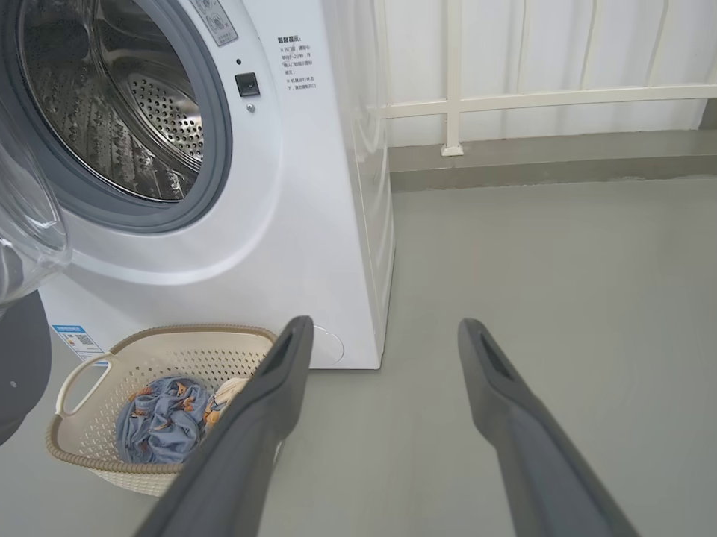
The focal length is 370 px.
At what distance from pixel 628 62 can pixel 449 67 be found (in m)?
0.488

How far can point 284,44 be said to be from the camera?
0.324m

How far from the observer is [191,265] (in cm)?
52.6

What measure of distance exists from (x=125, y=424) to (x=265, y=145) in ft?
1.425

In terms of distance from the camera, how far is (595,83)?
1.001 metres

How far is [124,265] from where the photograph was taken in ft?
1.773

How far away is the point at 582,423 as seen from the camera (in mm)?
488

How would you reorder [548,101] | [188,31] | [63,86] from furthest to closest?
[548,101] → [63,86] → [188,31]

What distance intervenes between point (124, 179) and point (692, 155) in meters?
1.359

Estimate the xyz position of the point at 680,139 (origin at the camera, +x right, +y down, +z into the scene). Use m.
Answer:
(0.968, -0.388, 1.048)

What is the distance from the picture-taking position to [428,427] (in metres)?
0.518

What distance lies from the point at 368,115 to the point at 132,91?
415 millimetres

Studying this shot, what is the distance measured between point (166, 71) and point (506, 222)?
80.6cm

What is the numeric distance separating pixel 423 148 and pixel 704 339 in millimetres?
876

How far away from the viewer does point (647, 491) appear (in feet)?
1.335

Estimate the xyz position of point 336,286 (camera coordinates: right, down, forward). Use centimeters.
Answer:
(-2.9, 2.4, 48.8)

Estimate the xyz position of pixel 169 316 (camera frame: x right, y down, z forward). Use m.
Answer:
(-0.290, 0.074, 0.577)

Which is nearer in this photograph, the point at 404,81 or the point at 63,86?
the point at 63,86

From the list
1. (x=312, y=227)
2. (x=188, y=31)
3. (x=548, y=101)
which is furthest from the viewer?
(x=548, y=101)

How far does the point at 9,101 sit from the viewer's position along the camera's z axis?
0.422 m

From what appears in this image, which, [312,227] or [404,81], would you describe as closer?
[312,227]

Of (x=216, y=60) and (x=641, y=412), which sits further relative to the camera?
(x=641, y=412)

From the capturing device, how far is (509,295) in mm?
715
